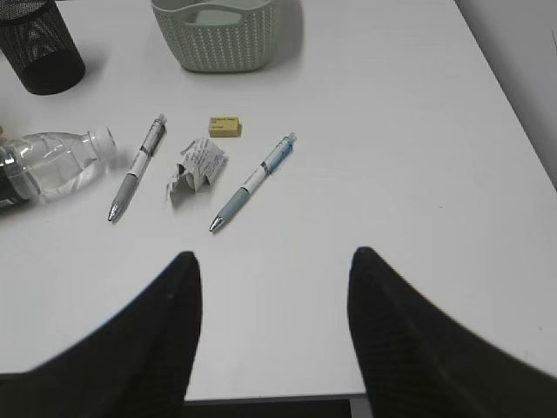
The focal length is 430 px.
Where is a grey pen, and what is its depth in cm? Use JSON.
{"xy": [132, 178], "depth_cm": 42.9}
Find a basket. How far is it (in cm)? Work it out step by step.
Position in the image: (224, 35)
Edge pixels: (164, 36), (276, 36)
Size in the image = 276 − 164 = 112 px
Physical size ≈ 13.1 cm
Depth = focal length × physical size ÷ size in the image = 430 × 13.1 ÷ 112 = 50.3 cm
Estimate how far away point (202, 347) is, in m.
0.33
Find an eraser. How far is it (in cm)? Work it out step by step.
Position in the image: (223, 126)
Edge pixels: (209, 127), (240, 127)
Size in the image = 240 − 209 = 31 px
Physical size ≈ 3.5 cm
Depth = focal length × physical size ÷ size in the image = 430 × 3.5 ÷ 31 = 48.5 cm
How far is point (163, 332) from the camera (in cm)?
8.6
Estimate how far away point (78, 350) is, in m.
0.07
